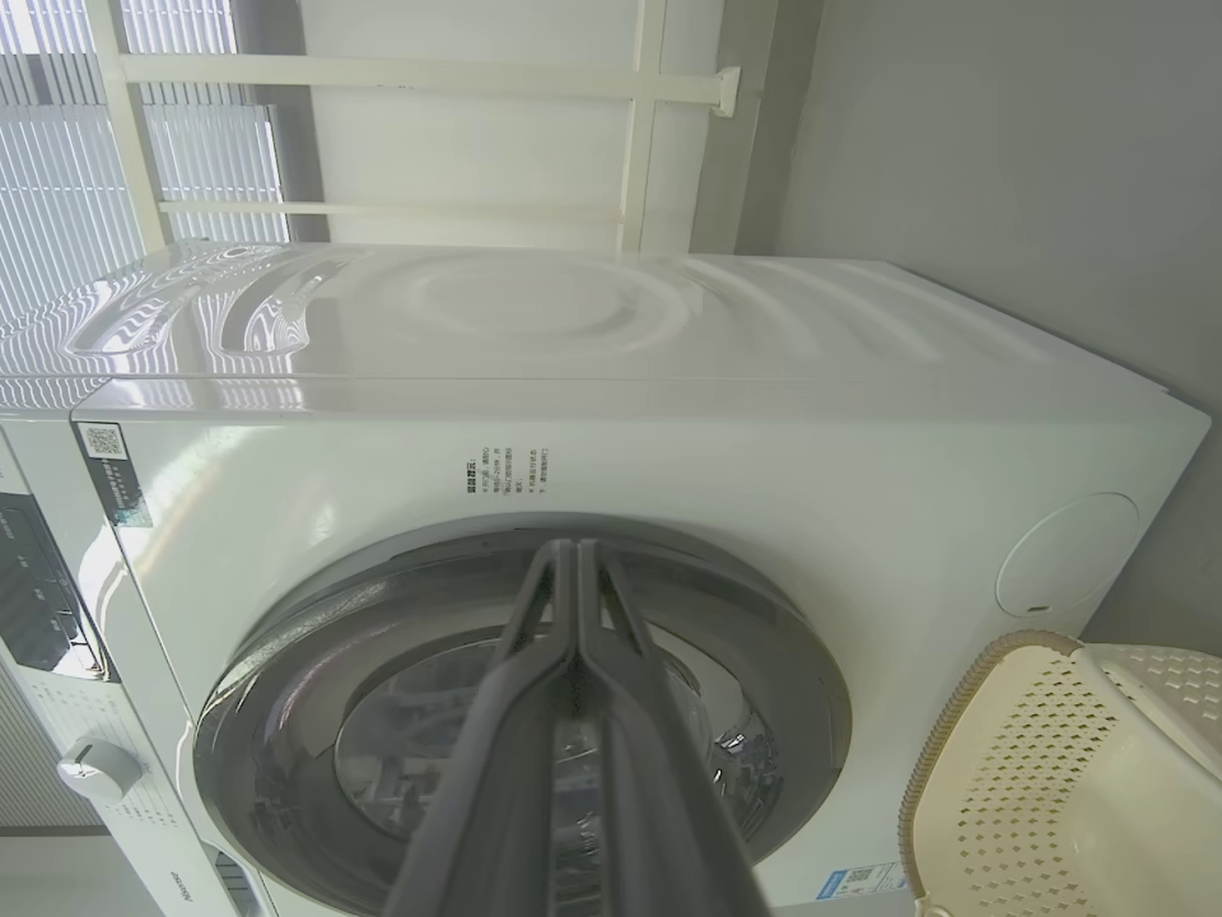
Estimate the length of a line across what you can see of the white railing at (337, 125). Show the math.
Physical size ≈ 94.6 cm
Edge pixels: (111, 125), (652, 125)
Size in the image = 652 - 111 = 541 px
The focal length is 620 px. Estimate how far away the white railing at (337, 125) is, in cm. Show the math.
Distance from the camera = focal length × physical size / size in the image = 620 × 94.6 / 541 = 108.4 cm
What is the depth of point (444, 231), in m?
1.23
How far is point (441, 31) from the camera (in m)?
1.07
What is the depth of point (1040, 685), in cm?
42.9
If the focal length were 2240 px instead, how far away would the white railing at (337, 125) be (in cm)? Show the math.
Distance from the camera = focal length × physical size / size in the image = 2240 × 94.6 / 541 = 391.7 cm
